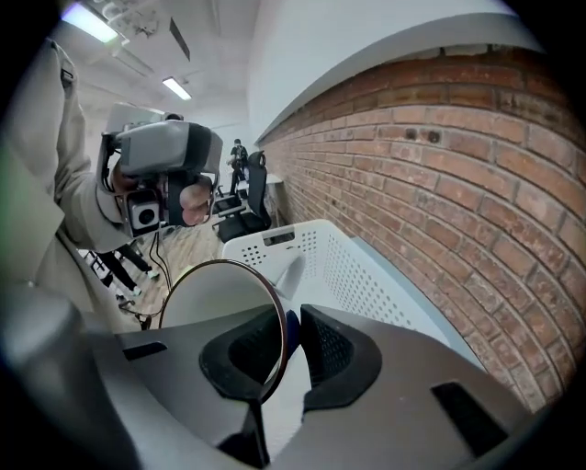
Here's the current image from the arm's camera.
> At which pixel can you see the cup, and how far away, in mm? Answer 'can't see it' if you can't see it.
(x=215, y=293), 112mm
> depth of the spot at pixel (x=219, y=253)
(in mm) Reply in plain English.
Around 1764mm.
> Tell me which of the spot at pixel (x=415, y=207) and the spot at pixel (x=251, y=202) is more distant from the lens. Reply in plain English.
The spot at pixel (x=251, y=202) lies farther out.
